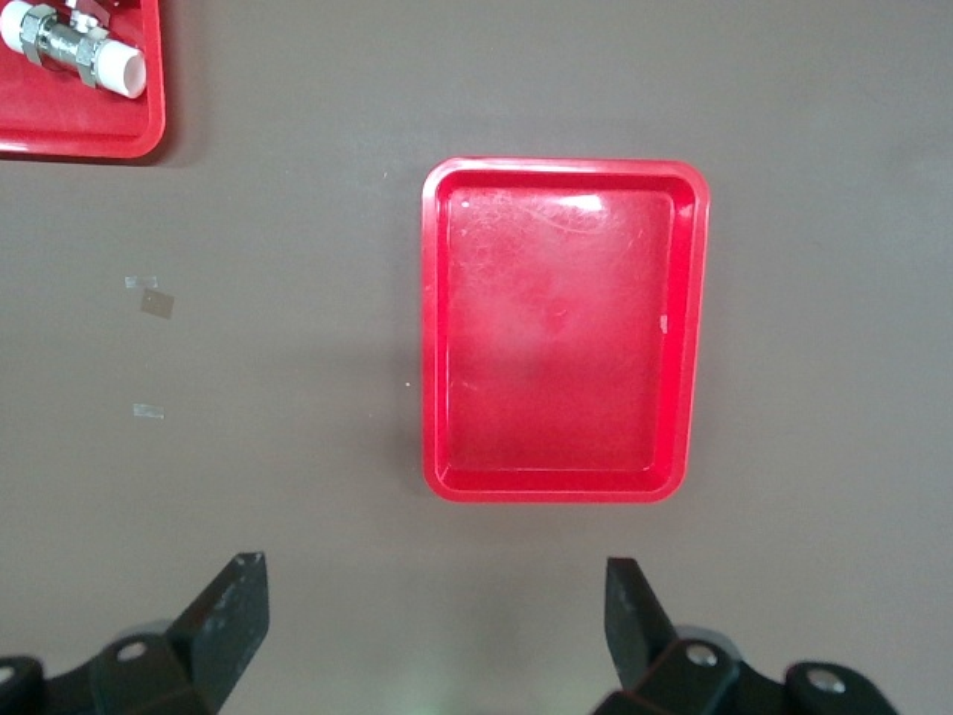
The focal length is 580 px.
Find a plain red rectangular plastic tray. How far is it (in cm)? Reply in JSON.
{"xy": [559, 329], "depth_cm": 57.5}
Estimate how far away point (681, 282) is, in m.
0.553
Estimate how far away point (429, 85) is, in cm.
52.9
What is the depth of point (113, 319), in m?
0.568
